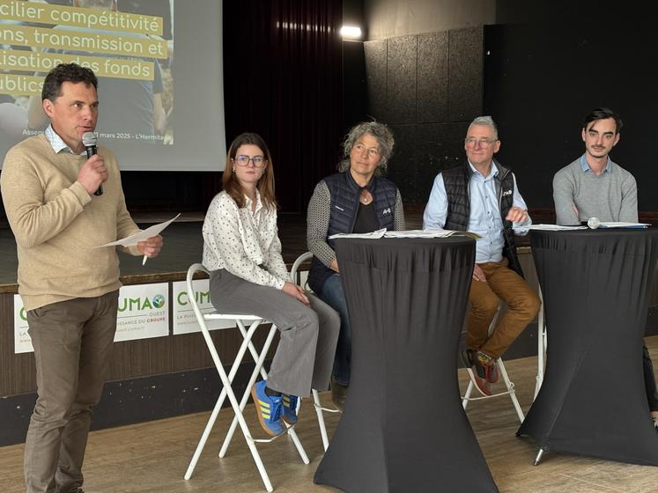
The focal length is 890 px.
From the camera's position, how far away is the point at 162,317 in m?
3.96

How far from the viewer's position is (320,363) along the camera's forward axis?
3209 millimetres

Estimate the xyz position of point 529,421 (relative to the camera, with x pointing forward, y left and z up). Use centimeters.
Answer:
(358, -81, -71)

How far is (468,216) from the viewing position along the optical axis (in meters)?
3.88

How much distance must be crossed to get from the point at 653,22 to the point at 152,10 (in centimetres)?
486

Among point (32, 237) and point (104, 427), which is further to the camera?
point (104, 427)

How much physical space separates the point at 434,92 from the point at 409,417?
8151 mm

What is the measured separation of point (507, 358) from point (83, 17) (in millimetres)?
5119

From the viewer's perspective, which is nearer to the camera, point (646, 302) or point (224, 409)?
point (646, 302)

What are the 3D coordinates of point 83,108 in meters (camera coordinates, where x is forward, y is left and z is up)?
(2.50, 0.69, 0.39)

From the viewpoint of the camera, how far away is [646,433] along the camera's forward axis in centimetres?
339

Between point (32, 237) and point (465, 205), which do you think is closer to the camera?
point (32, 237)

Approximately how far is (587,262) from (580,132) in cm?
611

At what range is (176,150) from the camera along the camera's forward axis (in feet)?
29.7

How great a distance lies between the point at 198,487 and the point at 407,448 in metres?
0.76

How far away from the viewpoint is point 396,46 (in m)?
11.1

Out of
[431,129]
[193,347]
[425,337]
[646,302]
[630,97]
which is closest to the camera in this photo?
[425,337]

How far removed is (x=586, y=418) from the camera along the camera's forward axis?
11.2 ft

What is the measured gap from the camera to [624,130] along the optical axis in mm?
8805

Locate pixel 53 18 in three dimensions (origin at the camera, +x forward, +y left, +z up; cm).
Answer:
(793, 247, 205)

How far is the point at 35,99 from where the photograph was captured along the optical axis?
7879 millimetres

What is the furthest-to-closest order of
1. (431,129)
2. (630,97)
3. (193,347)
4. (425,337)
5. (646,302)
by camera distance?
(431,129) → (630,97) → (193,347) → (646,302) → (425,337)

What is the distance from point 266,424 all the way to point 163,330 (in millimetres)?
1011
